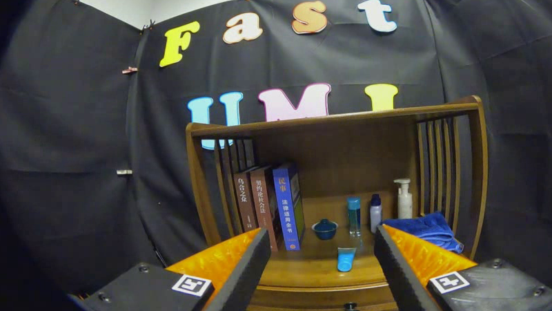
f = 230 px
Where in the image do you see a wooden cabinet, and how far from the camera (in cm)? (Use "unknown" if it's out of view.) x=323, y=296, 36.8 centimetres
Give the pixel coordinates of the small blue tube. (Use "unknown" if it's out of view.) x=345, y=259
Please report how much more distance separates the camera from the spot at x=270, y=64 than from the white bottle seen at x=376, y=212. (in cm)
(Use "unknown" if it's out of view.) About 49.0 centimetres
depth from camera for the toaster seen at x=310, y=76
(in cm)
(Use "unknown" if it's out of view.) unknown
